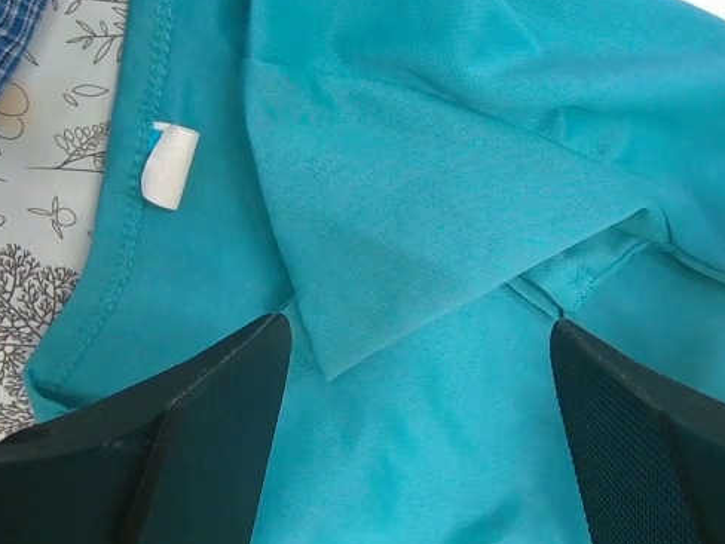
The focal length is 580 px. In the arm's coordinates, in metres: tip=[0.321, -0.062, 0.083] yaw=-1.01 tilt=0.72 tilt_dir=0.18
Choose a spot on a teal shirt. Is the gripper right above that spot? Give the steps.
Teal shirt: at (473, 137)
Spot straight below the gripper: (373, 287)
Error right in the image: about 0.035 m
Error up in the image: about 0.048 m
Image right, in the arm's axes = (cos(yaw), sin(yaw)) = (cos(-1.01), sin(-1.01)) = (0.532, -0.847)
Image up, in the arm's axes = (-sin(yaw), cos(yaw)) = (0.847, 0.532)
Move = error right * image right + error up * image up = 0.035 * (0.532, -0.847) + 0.048 * (0.847, 0.532) = (0.059, -0.004) m
Goal = tip + move = (0.321, -0.062) + (0.059, -0.004) = (0.380, -0.066) m
Length of the move = sqrt(0.059^2 + (-0.004)^2) = 0.059 m
Lined up (within 0.02 m)? 0.059 >= 0.02, so no
